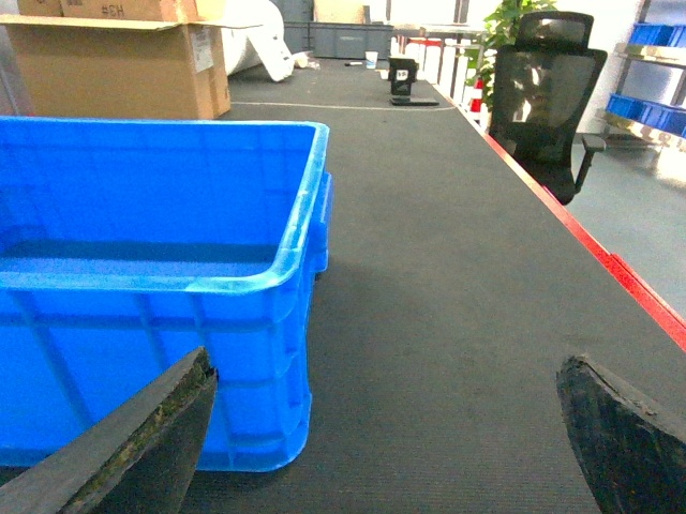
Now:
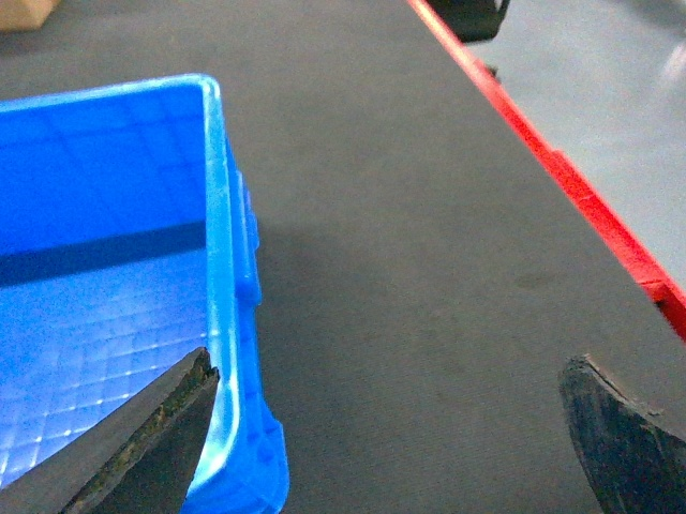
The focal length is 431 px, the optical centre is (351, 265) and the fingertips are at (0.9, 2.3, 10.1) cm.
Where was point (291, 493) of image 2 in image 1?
[305, 450]
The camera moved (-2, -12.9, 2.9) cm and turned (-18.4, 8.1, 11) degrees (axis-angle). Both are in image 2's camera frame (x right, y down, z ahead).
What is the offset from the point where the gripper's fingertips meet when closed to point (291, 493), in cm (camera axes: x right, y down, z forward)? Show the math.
Match in image 1: (305, 450)
Lens distortion: small
Corrected for the turn = (305, 450) rotated by (18.4, -8.1, -11) degrees = (270, 315)
Shift in y = 315 − 493 = -178 px
Pixels from centre = 315 − 265 = 50 px
Depth = (focal length × move down − pixels from centre × move ahead) / shift = (431 × (-12.9) − 50 × 2.9) / (-178) = (-5559.9 − 145) / (-178) = -5704.9 / (-178) = 32.0 cm
Right of the camera = (x − centre x) × depth / focal length = (291 − 351) × 32.0 / 431 = -4.5 cm
Down from the camera = (y − centre y) × depth / focal length = (493 − 265) × 32.0 / 431 = 16.9 cm
From the fingertips = (right, down, depth) − fingertips = (-4.5, 16.9, 32.0) − (0.9, 2.3, 10.1) = (-5.4, 14.6, 21.9) cm
Between the fingers? no
